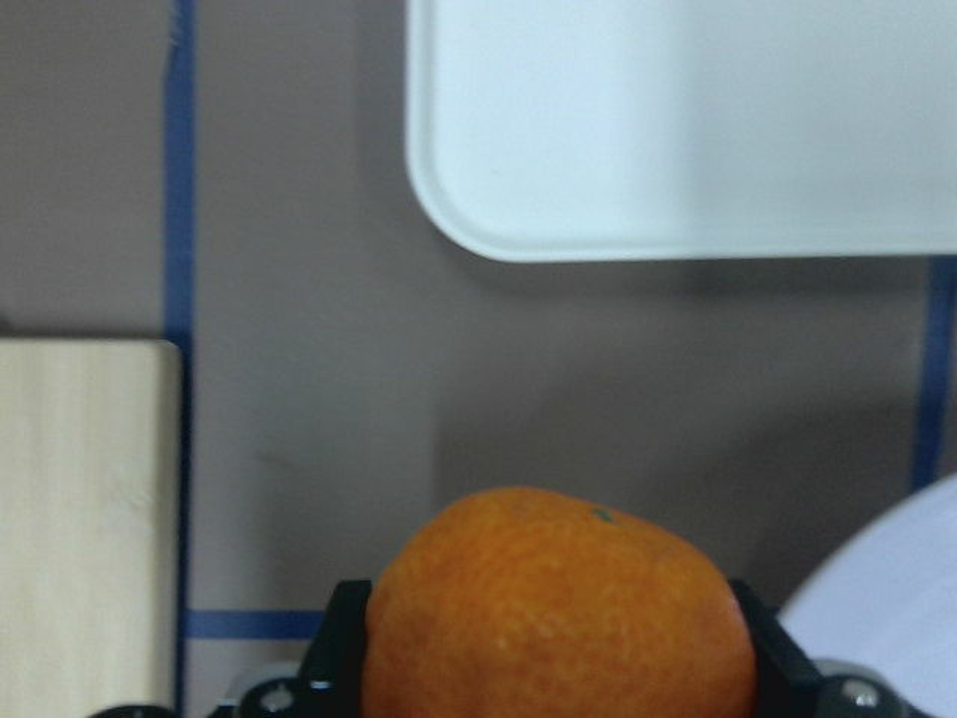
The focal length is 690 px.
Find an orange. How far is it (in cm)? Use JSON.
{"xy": [533, 605], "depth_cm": 12.7}
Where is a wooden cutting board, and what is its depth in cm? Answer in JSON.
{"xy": [87, 407], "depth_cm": 20.9}
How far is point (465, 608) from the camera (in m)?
0.129
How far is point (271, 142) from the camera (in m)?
0.215
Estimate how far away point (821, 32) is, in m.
0.211
